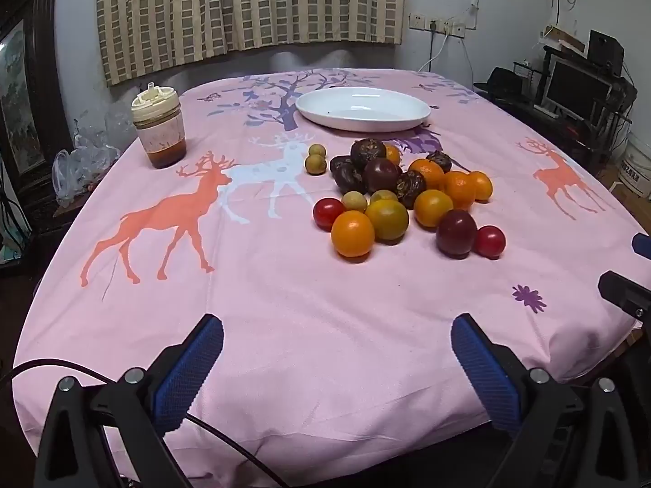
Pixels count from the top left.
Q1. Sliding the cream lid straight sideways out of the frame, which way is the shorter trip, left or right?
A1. left

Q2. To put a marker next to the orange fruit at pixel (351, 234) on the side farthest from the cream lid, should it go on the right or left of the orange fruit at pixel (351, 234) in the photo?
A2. right

